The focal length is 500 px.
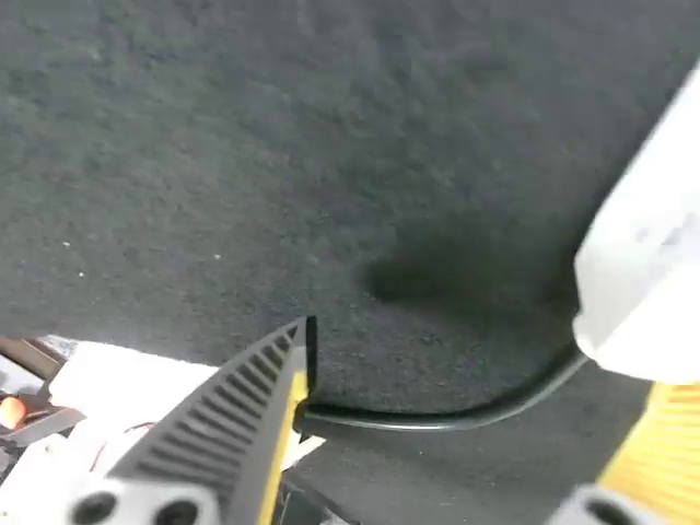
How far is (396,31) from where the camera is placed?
0.083 meters

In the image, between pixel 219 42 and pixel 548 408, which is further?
pixel 548 408

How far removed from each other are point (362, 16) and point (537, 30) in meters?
0.028

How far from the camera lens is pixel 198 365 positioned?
0.187m

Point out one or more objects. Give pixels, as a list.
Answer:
- thin black cable [439, 418]

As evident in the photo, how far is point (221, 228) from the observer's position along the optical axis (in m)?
0.128

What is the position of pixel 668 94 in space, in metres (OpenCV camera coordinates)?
(0.053, -0.026, 0.080)

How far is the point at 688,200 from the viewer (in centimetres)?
7.4

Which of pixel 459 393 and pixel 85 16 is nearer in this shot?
pixel 85 16

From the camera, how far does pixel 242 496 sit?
77 mm

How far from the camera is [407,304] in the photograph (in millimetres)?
135

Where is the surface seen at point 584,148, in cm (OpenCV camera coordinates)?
(4.4, -2.0, 9.0)

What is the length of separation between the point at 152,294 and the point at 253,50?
0.094 meters

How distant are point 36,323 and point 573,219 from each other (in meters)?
0.190

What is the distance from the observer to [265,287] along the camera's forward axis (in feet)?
0.466

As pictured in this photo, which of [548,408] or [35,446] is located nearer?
[548,408]

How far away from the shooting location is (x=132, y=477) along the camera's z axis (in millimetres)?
77

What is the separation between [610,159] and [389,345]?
82mm
